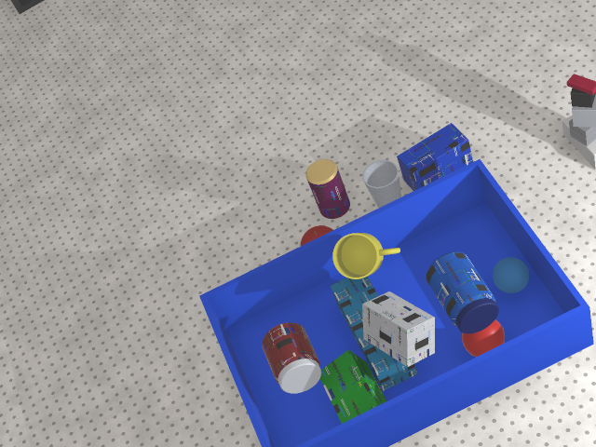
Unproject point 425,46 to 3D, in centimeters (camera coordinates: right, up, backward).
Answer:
(29.3, 40.9, -249.4)

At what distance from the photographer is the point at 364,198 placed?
88.93 inches

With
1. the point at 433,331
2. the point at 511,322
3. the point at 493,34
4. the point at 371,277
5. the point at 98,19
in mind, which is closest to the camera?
the point at 433,331

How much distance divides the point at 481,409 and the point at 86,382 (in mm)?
791

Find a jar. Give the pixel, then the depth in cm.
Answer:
(291,358), 189.5 cm

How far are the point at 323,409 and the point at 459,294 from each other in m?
0.34

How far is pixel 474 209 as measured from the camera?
2.16 metres

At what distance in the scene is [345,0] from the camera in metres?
2.67

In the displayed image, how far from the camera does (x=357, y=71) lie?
250.3cm

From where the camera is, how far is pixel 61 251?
2398 mm

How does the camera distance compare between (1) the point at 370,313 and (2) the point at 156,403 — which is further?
(2) the point at 156,403

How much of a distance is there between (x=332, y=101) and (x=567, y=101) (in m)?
0.52

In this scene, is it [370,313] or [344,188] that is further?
[344,188]

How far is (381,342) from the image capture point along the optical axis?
187.9 centimetres

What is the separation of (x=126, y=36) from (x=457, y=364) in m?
1.35

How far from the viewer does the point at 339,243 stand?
1.96 metres

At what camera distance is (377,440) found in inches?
73.53

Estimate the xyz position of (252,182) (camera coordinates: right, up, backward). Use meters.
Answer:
(-0.099, 0.091, -2.374)
